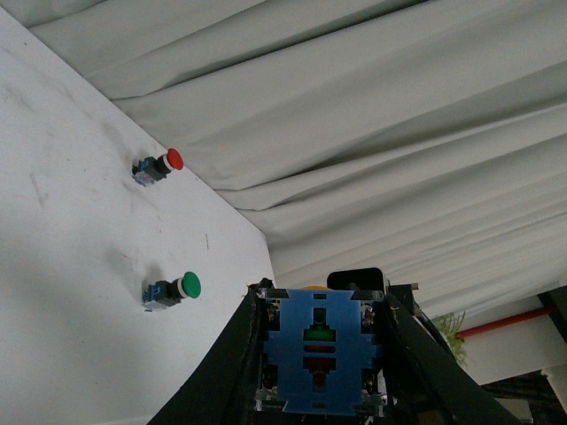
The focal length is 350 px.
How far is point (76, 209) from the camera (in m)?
0.422
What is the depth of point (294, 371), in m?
0.084
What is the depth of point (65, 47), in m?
0.478
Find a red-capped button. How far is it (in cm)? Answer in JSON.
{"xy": [174, 157], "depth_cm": 55.3}
